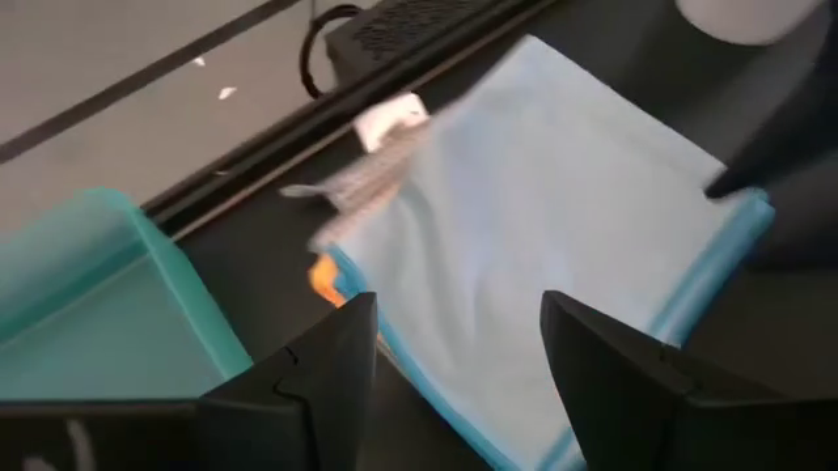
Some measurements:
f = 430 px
TCP to the teal tray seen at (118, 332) along tool axis: 12.6 centimeters.
the teal tray vertical alignment error from the gripper axis, hand camera: Down by 8.7 centimeters.
the teal tray lateral position vs fingertips: Left by 19.8 centimeters.
